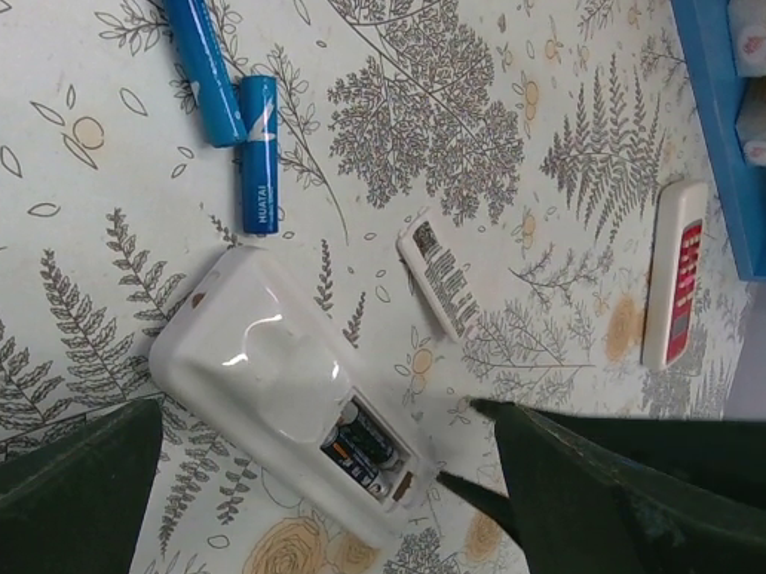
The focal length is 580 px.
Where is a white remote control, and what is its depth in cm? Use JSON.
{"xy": [260, 353], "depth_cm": 16.1}
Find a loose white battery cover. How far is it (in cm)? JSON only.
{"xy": [438, 278], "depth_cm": 23.4}
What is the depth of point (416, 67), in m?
0.21
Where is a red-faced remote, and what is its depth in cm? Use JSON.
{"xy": [679, 276], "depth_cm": 39.7}
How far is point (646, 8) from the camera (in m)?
0.32
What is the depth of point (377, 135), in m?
0.20
